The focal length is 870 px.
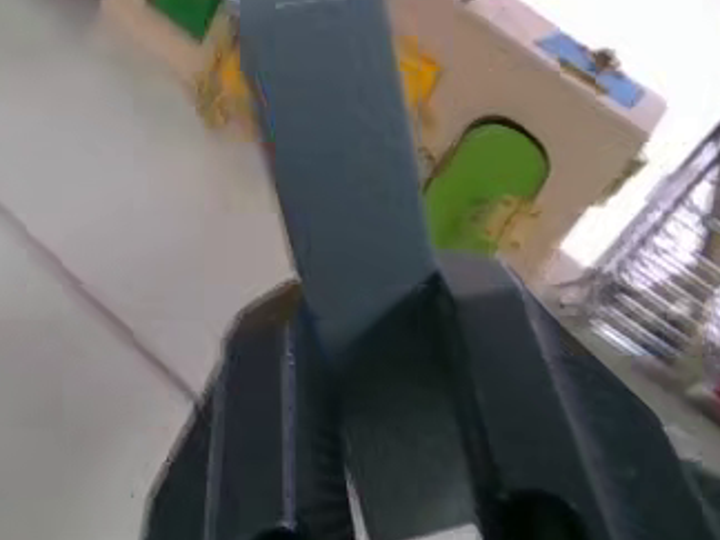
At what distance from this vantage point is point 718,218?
46.9 cm

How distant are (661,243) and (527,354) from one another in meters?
0.41

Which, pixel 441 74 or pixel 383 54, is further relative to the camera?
pixel 441 74

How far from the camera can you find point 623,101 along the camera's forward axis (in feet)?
1.41

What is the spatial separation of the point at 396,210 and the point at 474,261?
0.01 m

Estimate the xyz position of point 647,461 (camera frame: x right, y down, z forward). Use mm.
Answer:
(22, 14, 69)

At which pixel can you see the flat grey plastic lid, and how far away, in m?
[334, 138], 0.083 m

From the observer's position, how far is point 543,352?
2.95 inches

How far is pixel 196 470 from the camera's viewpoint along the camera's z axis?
73 millimetres

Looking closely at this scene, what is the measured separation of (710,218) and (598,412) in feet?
1.37

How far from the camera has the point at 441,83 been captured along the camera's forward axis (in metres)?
0.43

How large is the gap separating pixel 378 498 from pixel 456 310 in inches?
1.08

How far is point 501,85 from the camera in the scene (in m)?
0.42

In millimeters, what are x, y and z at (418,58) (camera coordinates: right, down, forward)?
(29, -103, 430)

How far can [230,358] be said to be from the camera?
0.275 ft

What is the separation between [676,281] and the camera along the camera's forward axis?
1.519ft
